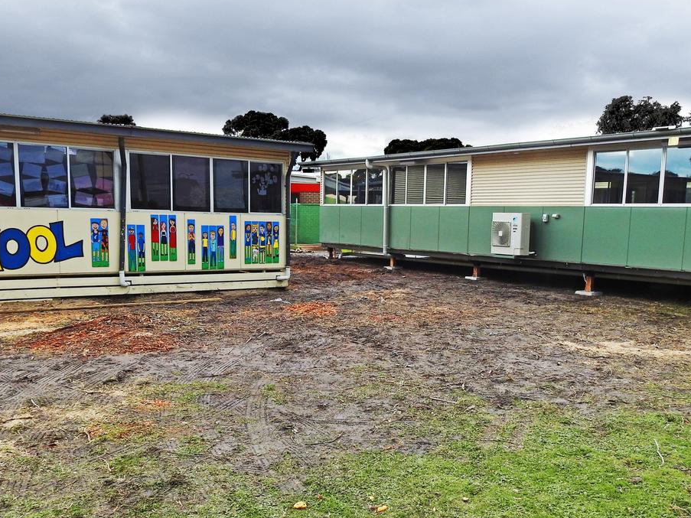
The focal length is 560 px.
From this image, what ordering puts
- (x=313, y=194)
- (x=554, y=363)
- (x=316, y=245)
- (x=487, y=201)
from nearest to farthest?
1. (x=554, y=363)
2. (x=487, y=201)
3. (x=316, y=245)
4. (x=313, y=194)

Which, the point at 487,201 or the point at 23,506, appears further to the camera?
the point at 487,201

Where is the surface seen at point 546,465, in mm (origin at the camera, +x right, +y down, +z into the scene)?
(1203, 1232, 3266)

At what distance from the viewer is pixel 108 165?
9.59 meters

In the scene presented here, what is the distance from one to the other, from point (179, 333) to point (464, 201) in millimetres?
8583

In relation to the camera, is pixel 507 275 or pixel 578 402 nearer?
pixel 578 402

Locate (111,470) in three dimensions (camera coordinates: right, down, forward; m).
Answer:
(-1.34, 1.21, 3.29)

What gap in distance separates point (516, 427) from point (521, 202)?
933 cm

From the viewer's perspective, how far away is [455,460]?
3367 mm

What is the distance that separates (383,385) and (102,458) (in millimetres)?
2340

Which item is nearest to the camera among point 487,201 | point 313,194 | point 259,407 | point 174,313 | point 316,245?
point 259,407

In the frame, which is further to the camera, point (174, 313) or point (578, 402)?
point (174, 313)

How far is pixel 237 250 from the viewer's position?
10621 millimetres

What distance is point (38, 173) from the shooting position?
9098 millimetres

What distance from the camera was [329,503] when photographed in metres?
2.89

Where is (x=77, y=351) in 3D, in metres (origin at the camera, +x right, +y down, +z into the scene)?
(-2.88, 1.00, 6.21)

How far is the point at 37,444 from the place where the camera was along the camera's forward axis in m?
3.67

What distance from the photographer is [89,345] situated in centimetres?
651

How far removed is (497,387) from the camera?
4.87 meters

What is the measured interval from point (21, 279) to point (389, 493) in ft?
26.7

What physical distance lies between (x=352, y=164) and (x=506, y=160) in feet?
17.4

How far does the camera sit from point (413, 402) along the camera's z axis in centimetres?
449

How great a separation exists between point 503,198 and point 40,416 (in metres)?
10.8
